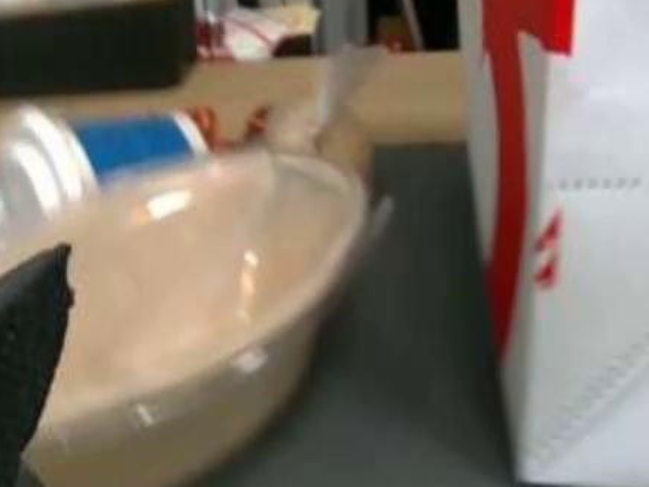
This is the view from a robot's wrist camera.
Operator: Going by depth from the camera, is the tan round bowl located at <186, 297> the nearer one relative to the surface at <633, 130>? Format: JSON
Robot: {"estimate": false}
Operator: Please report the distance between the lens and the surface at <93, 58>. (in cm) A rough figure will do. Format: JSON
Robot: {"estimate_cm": 77}
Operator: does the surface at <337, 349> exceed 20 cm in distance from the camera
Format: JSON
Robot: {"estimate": true}
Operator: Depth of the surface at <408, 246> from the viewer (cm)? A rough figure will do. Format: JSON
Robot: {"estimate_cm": 45}
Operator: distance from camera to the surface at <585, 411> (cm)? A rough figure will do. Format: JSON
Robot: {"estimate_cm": 27}
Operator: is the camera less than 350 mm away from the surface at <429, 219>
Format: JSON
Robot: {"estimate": false}
